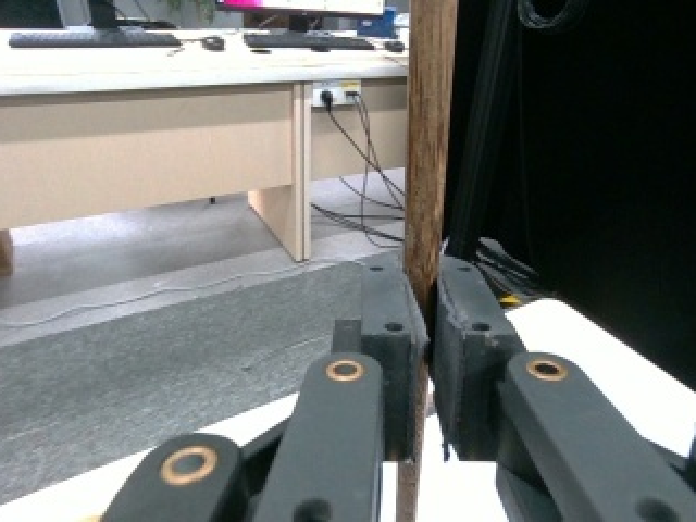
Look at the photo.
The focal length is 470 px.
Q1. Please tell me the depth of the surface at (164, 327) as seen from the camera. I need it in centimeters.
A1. about 150.6 centimeters

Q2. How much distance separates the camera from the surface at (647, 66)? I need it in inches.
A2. about 39.6 inches

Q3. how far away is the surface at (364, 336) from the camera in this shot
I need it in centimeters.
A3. about 7.7 centimeters

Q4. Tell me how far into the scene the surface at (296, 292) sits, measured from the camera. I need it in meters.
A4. about 1.687 meters

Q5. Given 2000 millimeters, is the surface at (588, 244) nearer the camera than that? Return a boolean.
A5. true

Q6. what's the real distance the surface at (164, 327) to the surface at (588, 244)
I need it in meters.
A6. about 1.284 meters

